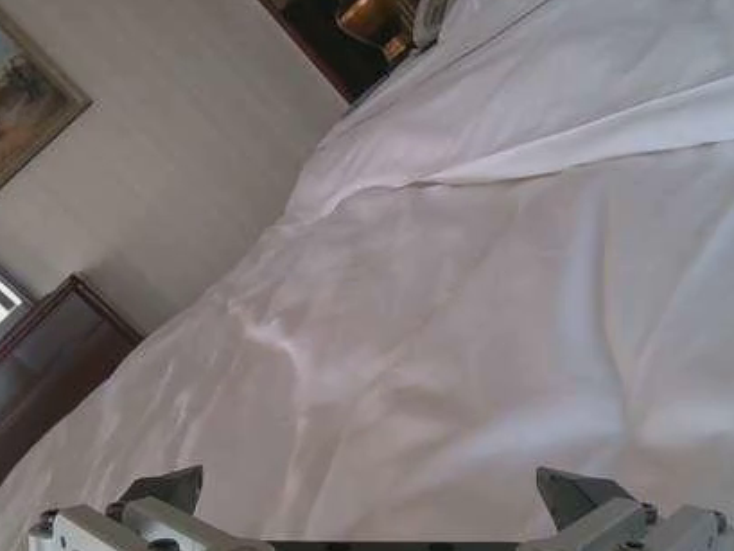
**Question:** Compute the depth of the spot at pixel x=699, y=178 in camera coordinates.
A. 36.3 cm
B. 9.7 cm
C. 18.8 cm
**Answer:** A

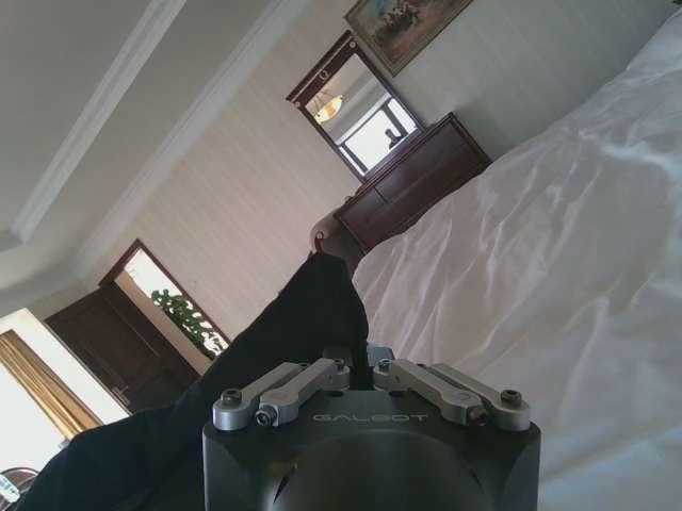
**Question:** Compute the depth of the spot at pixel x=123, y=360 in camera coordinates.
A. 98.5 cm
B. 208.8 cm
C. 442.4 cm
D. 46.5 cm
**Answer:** C

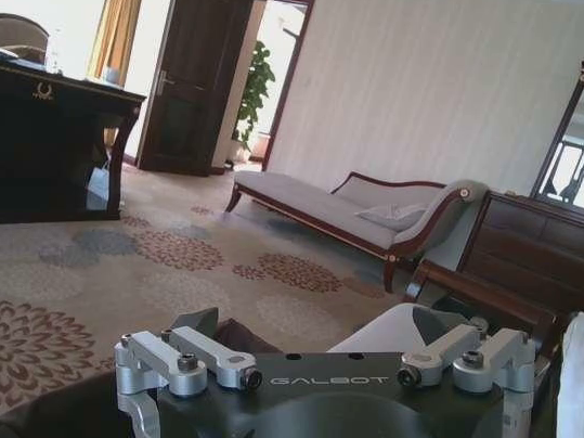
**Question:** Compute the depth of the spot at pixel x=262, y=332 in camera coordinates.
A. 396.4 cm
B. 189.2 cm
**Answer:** B

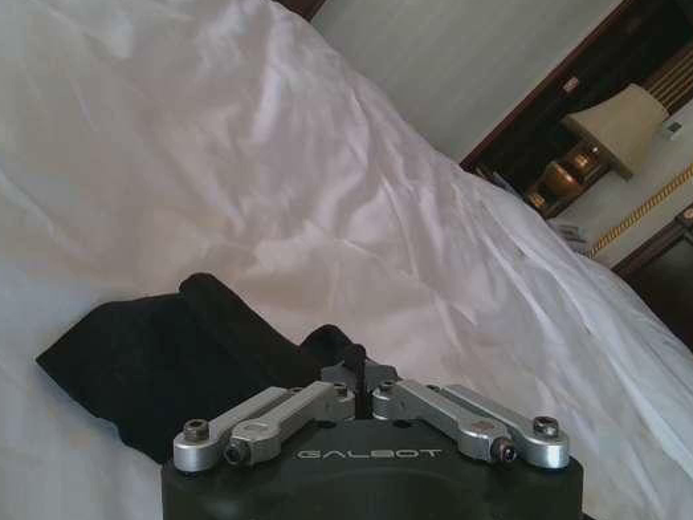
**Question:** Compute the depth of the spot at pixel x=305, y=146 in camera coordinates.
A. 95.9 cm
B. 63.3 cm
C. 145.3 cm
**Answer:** B

